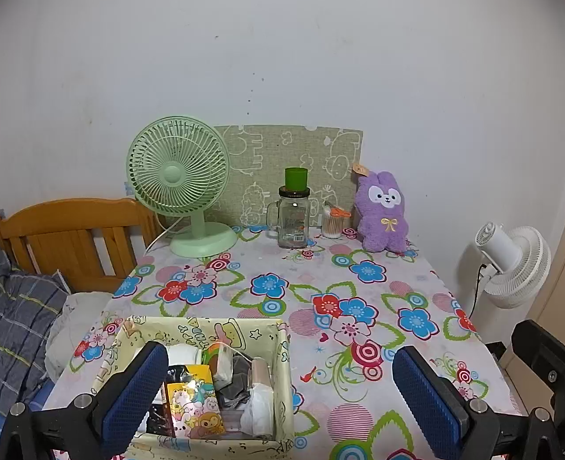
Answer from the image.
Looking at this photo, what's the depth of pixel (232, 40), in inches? 22.6in
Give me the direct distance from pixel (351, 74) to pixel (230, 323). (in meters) 0.656m
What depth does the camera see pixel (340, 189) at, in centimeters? 74.4cm
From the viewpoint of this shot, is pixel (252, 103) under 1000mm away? Yes
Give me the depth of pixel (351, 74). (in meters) 0.613m
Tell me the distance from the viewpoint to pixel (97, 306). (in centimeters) 52.6cm
